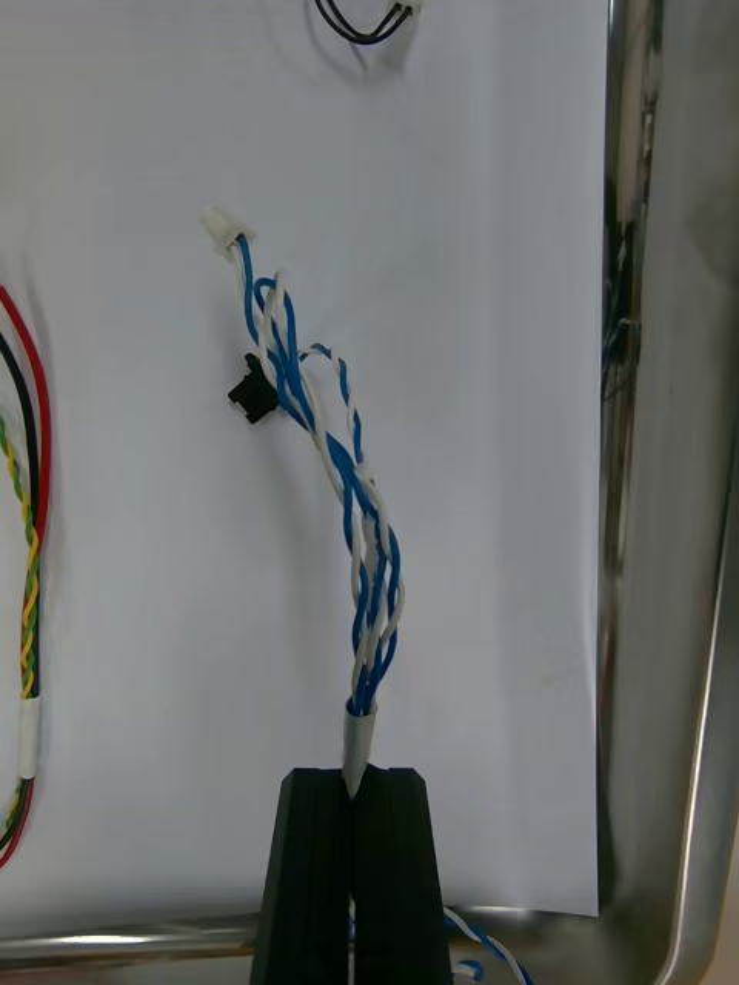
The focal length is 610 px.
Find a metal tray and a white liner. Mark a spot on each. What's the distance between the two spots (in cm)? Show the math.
Metal tray: pixel (678, 493), depth ~ 12.4 cm
White liner: pixel (139, 464), depth ~ 13.8 cm
Gap across the image ~ 11.5 cm
Depth gap = 13.8 - 12.4 = 1.4 cm
Distance = sqrt(gap across the image**2 + depth gap**2) = sqrt(11.5**2 + 1.4**2) = 11.6 cm
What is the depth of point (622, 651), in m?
0.15
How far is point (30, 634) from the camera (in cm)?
14.7
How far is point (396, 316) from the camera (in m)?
0.13
